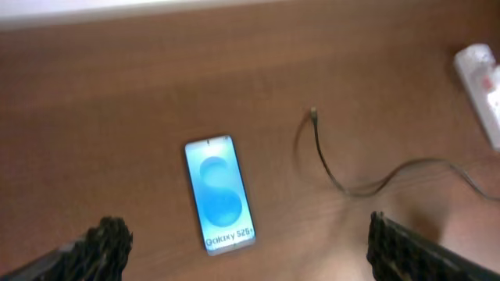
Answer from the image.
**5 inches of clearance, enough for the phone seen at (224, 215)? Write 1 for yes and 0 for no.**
1

